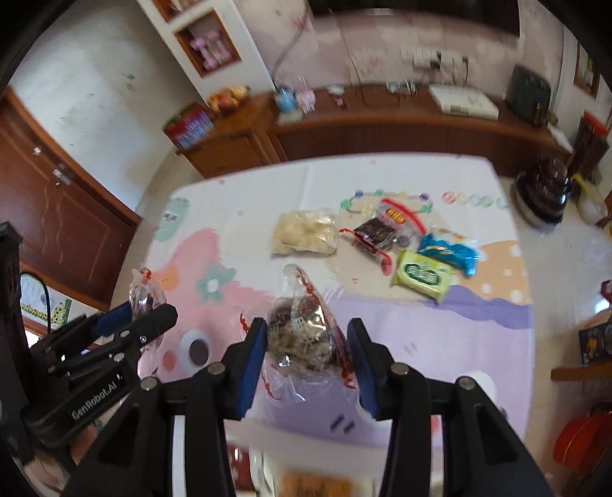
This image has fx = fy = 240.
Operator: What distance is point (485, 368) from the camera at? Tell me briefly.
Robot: From the lens, point (485, 368) is about 18.4 centimeters away.
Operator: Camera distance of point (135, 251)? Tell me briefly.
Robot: The distance from the camera to point (135, 251) is 157.8 centimeters.
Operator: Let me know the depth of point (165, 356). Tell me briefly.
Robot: Point (165, 356) has a depth from the camera of 30.8 centimeters.
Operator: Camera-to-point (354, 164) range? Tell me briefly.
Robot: Relative to the camera, point (354, 164) sits at a depth of 35.2 centimeters.
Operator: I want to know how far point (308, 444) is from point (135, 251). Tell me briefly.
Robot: A string stretched from point (308, 444) to point (135, 251) would measure 201.4 centimeters.
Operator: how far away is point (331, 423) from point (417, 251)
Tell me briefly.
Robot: Point (417, 251) and point (331, 423) sit about 22.2 centimeters from each other.
